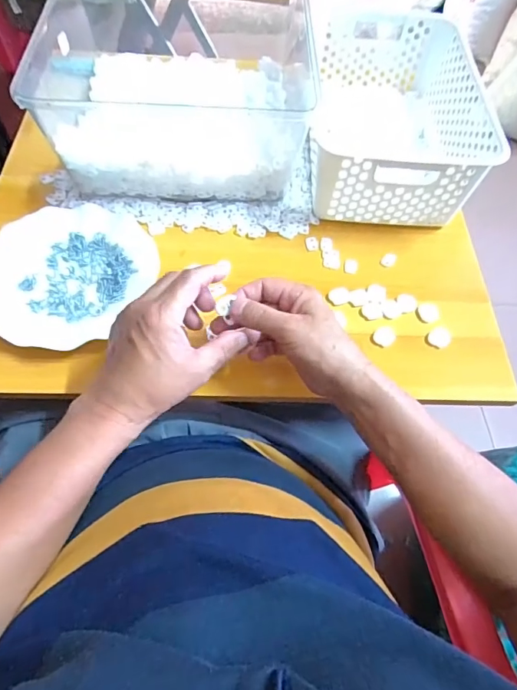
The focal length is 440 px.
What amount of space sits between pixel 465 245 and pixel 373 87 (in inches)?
11.96

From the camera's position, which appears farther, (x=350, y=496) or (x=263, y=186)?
(x=263, y=186)

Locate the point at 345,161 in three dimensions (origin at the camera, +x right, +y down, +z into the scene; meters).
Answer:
(0.092, -0.194, 0.463)

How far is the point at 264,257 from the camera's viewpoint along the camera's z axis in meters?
0.522

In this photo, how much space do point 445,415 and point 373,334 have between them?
0.617m

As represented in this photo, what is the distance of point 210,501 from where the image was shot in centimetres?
31.1

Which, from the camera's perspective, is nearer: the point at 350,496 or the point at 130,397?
the point at 130,397

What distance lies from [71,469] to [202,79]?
0.561 m

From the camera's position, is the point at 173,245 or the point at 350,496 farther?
the point at 173,245

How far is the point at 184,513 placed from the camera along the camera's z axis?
0.303 metres

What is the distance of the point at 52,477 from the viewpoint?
0.314m

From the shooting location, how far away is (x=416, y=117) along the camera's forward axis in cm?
63.6

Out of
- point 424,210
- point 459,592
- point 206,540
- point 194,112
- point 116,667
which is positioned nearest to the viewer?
point 116,667

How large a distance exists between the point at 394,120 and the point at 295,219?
24.1cm

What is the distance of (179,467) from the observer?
15.68 inches

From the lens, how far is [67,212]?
1.679 ft

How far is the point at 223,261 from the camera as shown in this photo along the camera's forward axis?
0.502m

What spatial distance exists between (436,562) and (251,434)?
0.203 metres

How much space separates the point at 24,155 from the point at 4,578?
1.687 ft

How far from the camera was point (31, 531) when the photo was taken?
30.0 cm

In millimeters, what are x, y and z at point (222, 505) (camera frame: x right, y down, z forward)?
(-26, 113, 310)

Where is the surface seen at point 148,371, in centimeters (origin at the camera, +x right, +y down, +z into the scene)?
(-8.5, 2.0, 33.8)

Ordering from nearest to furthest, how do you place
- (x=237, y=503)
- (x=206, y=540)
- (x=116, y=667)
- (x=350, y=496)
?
(x=116, y=667) < (x=206, y=540) < (x=237, y=503) < (x=350, y=496)
